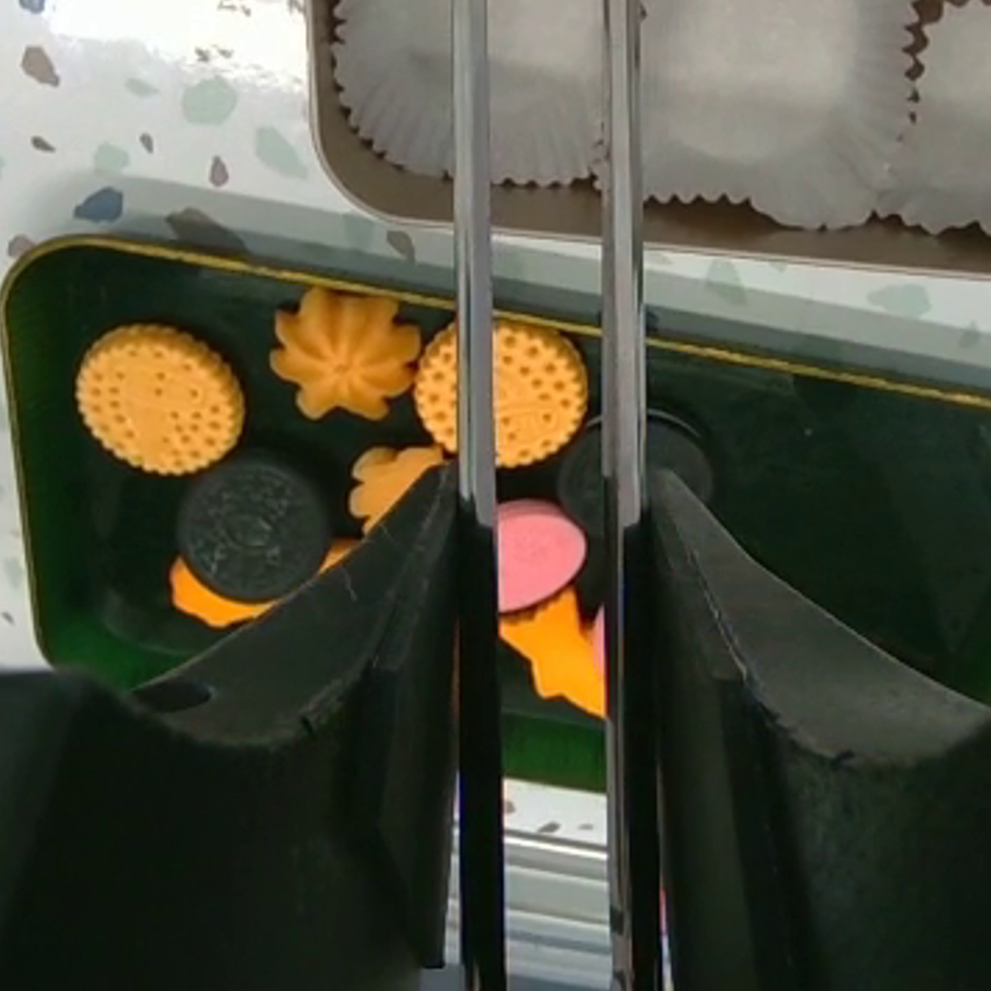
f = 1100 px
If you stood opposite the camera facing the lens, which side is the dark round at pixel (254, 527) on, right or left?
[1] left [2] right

2

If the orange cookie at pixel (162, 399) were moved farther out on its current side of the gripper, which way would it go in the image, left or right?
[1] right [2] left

2

